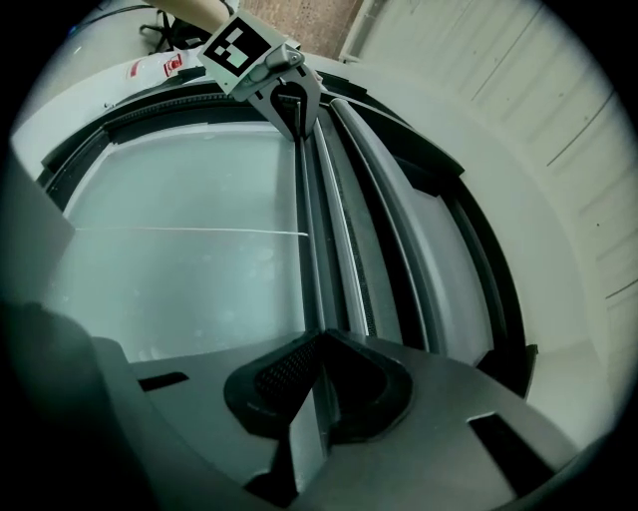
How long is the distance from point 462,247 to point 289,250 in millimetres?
719

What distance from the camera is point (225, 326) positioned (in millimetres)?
135

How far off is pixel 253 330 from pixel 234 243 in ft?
0.358

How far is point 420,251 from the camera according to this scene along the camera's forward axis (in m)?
0.111

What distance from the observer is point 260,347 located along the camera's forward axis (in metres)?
0.137

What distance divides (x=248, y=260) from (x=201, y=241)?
0.233 ft

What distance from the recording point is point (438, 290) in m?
0.099

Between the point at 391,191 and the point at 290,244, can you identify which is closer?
the point at 391,191

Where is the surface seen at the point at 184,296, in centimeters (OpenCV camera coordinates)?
(-15.4, 4.6, 13.2)

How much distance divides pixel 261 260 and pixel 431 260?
178mm

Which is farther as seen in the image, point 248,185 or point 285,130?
point 248,185

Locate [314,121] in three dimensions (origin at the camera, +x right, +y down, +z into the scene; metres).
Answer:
(-0.011, -0.205, 0.183)

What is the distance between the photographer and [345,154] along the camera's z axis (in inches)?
7.63

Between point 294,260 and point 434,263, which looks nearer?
point 434,263

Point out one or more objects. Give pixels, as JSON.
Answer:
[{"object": "bar", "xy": [316, 231]}]

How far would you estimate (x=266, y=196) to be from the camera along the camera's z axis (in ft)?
0.728

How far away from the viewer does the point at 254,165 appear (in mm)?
246

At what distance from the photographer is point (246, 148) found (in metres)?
0.264
